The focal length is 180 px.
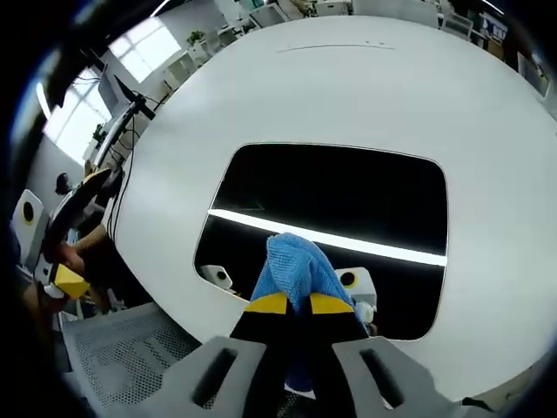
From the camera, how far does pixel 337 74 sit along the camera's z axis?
0.223 metres

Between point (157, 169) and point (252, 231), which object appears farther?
point (157, 169)

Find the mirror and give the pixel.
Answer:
(348,196)

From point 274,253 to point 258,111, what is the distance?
0.213 metres

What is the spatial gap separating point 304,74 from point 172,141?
27.0 cm

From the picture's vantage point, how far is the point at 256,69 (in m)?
0.304

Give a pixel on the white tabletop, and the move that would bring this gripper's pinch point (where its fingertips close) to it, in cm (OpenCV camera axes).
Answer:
(348, 88), offset (7.3, -22.7, 7.6)

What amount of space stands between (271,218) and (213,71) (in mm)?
539

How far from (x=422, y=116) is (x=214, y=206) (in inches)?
10.58

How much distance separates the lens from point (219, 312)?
0.474 ft

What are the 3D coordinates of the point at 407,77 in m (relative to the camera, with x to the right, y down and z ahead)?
(0.192, -0.215, 0.187)

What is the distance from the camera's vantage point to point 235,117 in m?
0.243

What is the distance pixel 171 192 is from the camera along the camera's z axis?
22.5 centimetres

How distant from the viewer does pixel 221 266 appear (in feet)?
0.515

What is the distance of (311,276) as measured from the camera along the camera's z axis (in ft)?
0.317

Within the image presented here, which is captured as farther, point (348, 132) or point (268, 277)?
point (348, 132)

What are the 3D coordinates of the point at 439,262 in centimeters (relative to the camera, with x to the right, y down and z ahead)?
(11.7, 3.9, 10.2)

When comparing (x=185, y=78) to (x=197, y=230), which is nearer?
(x=197, y=230)

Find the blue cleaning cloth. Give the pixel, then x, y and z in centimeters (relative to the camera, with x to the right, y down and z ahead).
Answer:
[297, 266], at (0.5, 2.9, 9.4)

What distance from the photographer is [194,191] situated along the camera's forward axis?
0.209 meters
